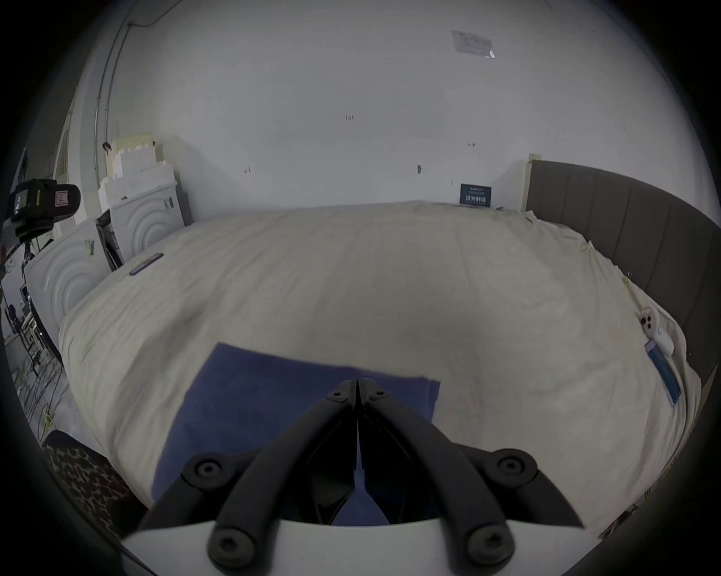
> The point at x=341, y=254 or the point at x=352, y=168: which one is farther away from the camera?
point at x=352, y=168
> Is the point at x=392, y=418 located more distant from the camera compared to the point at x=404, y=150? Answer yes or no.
No.
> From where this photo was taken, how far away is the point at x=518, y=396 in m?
0.165
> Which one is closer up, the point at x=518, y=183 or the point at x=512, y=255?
point at x=512, y=255
